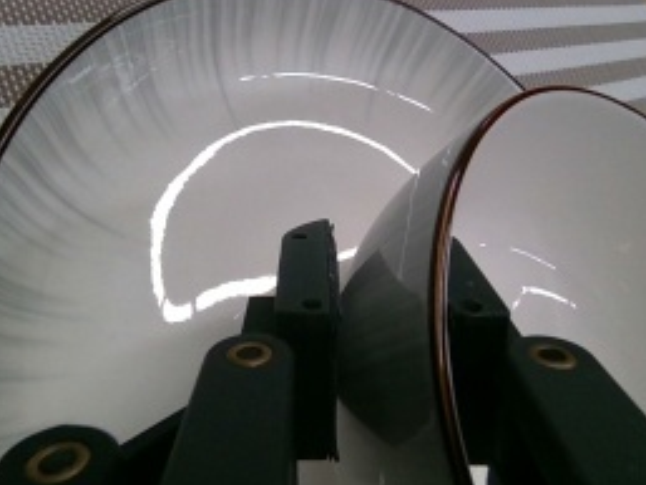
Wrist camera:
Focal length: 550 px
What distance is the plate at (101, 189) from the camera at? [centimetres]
12.0 cm.
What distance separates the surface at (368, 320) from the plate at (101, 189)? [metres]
0.069 m.
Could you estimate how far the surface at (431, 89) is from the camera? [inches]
6.8 in.
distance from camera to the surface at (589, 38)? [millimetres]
275 mm.
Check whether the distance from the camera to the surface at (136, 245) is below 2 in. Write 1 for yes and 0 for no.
0
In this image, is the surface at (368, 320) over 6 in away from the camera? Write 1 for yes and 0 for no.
0
